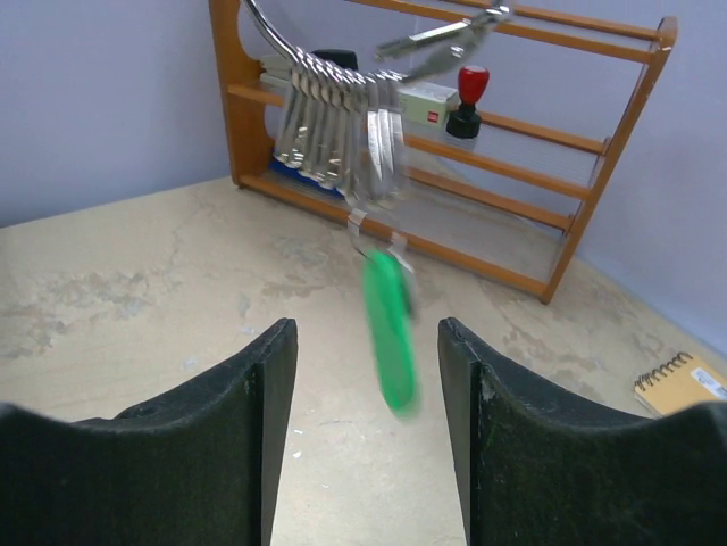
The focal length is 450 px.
the spot at (199, 81) range from camera: 65.4 centimeters
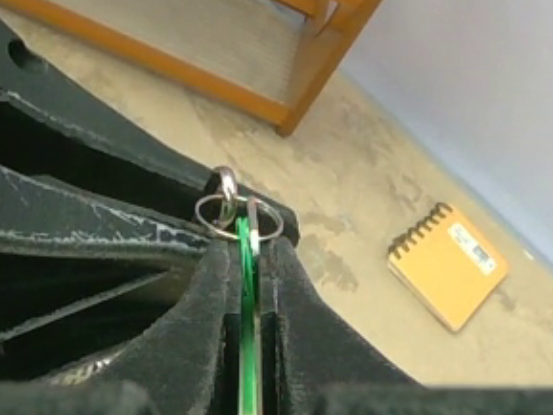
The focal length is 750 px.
the spot at (486, 69) range from camera: 69.3 centimeters
